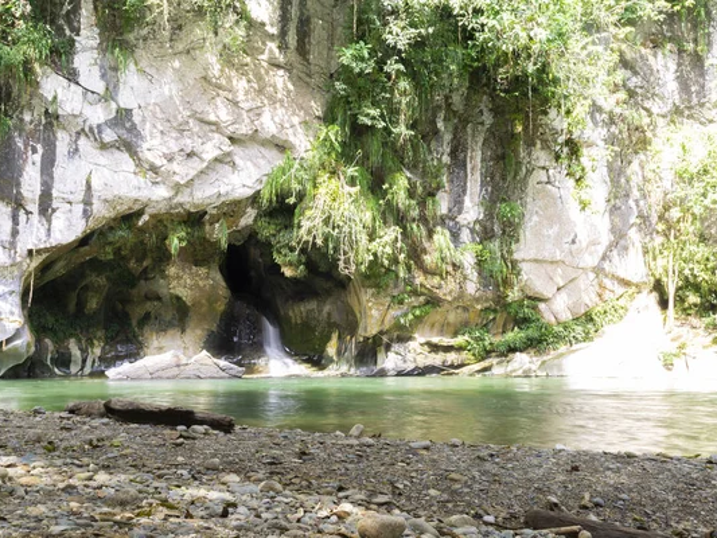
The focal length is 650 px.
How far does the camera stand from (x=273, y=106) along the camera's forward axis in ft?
47.7

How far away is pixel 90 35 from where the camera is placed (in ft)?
44.0

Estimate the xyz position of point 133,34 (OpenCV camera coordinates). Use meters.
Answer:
(-4.80, -5.01, 13.71)

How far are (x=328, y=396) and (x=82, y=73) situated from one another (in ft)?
28.6

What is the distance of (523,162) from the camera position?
1728 centimetres

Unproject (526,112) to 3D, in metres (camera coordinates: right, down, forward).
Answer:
(4.34, -4.05, 16.73)

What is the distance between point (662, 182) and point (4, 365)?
17.8 meters

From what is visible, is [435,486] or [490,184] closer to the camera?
[435,486]

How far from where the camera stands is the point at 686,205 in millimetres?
17875

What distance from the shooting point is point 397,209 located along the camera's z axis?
15.9 metres

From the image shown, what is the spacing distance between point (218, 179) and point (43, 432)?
10.0 metres

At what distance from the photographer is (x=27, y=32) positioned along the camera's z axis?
12.4 m

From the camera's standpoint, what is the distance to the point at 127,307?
58.1ft

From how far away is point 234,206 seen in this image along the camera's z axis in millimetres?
14876

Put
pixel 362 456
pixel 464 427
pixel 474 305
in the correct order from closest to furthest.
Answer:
pixel 362 456
pixel 464 427
pixel 474 305

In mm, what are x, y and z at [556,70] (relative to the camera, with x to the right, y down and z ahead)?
(4657, -4674, 15268)

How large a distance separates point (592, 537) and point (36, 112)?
13.6 metres

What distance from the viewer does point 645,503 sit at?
3425mm

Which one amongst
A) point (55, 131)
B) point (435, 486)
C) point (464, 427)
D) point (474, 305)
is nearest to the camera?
point (435, 486)

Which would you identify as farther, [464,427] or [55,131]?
[55,131]

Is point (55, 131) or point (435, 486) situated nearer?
point (435, 486)

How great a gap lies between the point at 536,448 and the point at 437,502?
6.28 feet

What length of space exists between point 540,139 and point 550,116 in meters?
0.65
